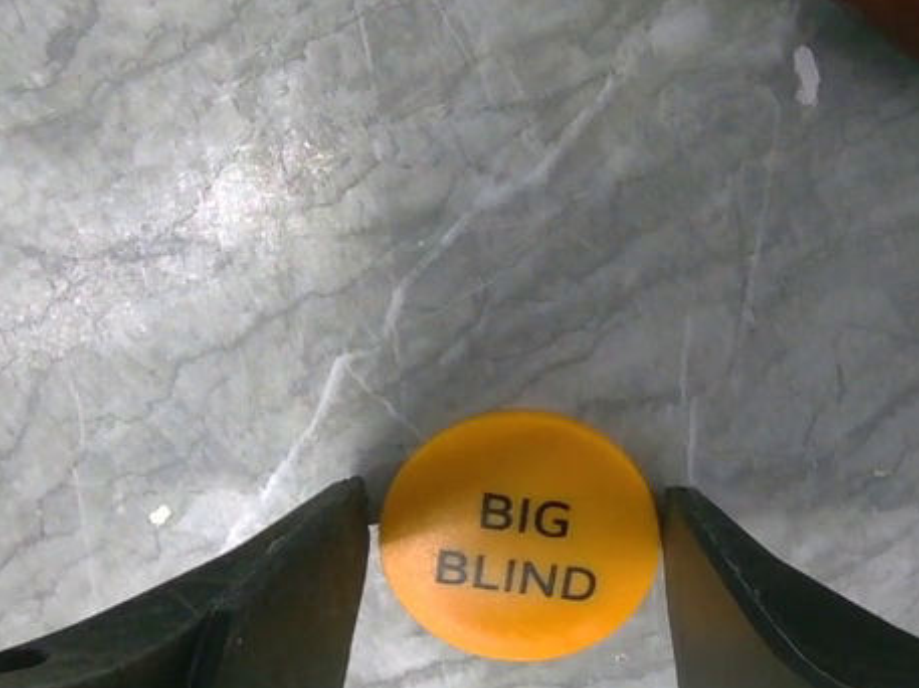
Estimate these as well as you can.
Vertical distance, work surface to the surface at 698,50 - 0 millimetres
